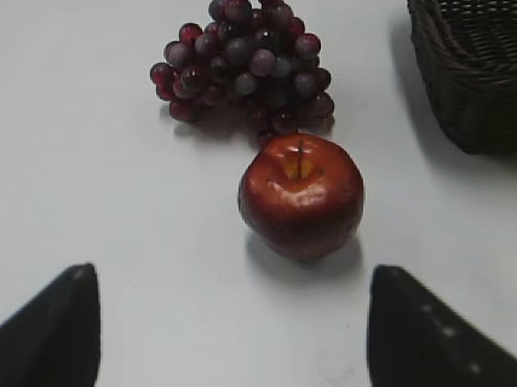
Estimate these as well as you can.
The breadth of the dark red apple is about seven centimetres.
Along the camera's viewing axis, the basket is fifty-one centimetres out.
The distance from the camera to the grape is forty-three centimetres.
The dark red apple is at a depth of thirty-four centimetres.
